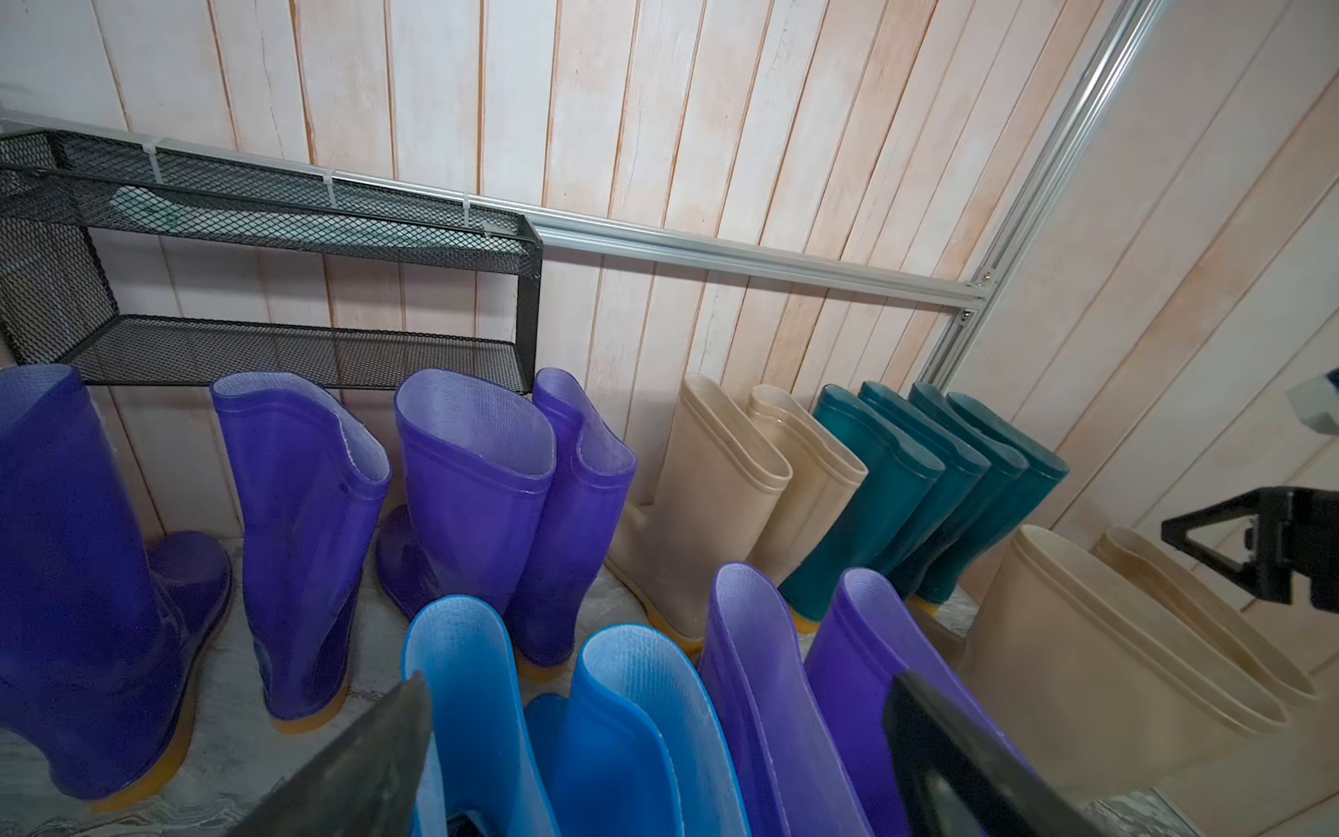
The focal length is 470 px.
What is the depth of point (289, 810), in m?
0.063
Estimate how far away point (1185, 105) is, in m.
0.561
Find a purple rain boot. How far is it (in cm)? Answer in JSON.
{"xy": [309, 460], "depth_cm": 34.9}
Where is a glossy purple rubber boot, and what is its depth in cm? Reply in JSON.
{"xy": [597, 463], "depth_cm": 34.4}
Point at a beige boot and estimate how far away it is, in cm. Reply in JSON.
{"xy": [722, 475], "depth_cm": 42.2}
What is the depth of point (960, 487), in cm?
48.9
